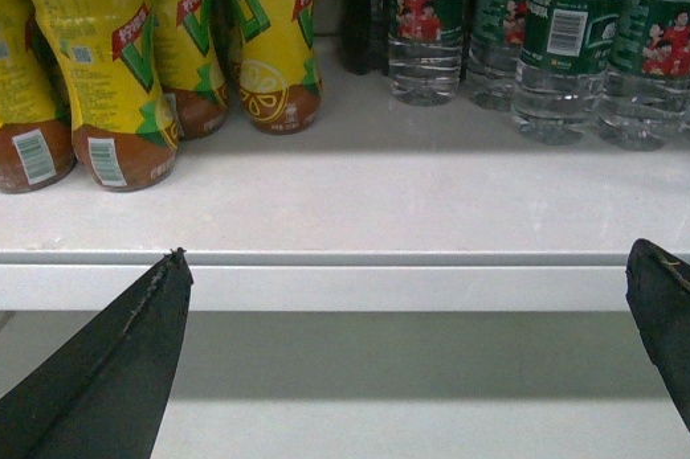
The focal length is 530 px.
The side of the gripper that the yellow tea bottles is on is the left.
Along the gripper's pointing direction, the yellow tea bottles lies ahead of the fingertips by 22.3 centimetres.
